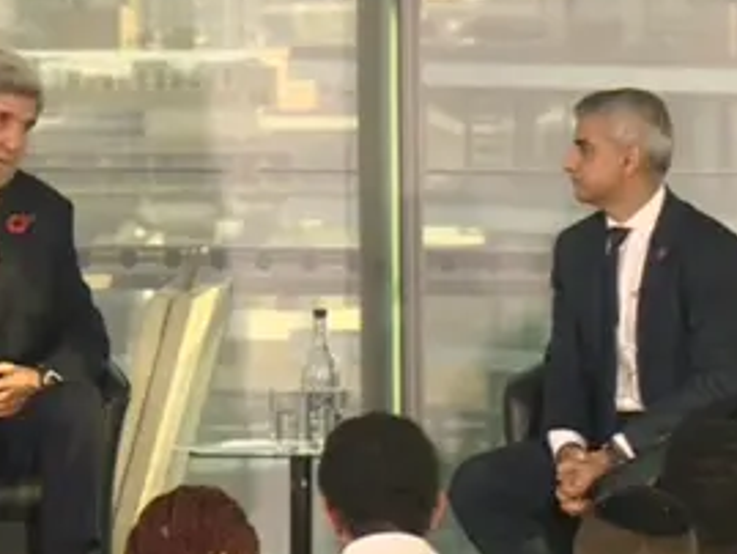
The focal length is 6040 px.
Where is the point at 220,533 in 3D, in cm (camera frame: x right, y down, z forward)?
(-21, 36, 843)

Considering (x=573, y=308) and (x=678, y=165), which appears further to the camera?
(x=678, y=165)

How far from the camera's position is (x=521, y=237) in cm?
1612

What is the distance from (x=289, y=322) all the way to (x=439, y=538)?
734 mm

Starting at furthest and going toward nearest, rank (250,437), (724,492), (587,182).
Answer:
(250,437), (587,182), (724,492)

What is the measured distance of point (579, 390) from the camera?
12.5m

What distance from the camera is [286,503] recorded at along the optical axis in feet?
54.0

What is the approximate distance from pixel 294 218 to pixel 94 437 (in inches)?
157

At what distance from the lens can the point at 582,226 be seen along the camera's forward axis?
12607 mm

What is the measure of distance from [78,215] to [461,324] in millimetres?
1078

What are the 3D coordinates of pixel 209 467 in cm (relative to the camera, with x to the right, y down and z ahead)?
(-43, 52, 1644)

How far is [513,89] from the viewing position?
16.1 m

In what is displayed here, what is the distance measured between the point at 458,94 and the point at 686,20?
69 cm

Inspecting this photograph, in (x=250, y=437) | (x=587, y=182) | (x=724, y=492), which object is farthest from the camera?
(x=250, y=437)

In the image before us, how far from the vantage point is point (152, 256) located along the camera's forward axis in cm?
1621

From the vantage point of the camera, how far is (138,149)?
52.9 ft

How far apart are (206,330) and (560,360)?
3794 millimetres

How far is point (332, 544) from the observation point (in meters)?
16.5

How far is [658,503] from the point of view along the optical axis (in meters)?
9.76

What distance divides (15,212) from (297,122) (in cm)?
361

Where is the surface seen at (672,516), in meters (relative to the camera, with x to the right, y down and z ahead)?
(0.48, 0.38, 9.62)

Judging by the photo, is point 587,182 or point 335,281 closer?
point 587,182

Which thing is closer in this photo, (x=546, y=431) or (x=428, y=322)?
(x=546, y=431)
